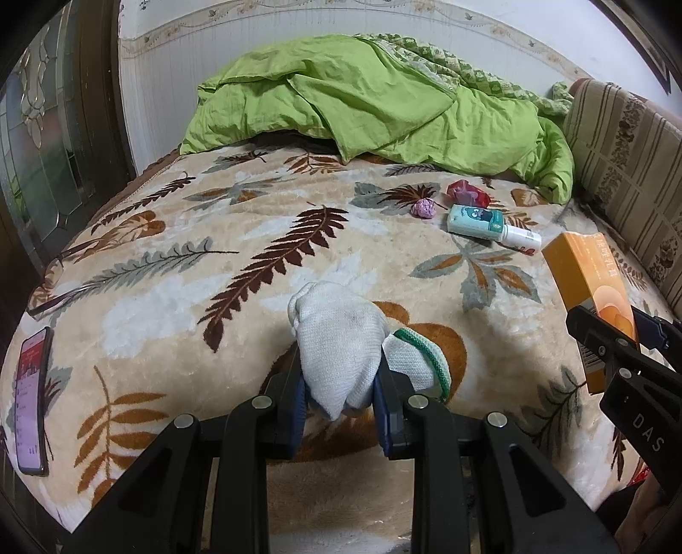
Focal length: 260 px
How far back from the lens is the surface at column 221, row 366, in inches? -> 6.3 in
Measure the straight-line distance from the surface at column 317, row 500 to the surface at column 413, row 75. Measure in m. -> 0.738 m
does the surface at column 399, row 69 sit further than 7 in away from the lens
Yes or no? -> Yes
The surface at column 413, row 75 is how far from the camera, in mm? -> 464 mm
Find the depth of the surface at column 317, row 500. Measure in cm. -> 10.3 cm
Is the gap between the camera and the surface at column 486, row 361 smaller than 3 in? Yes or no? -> No
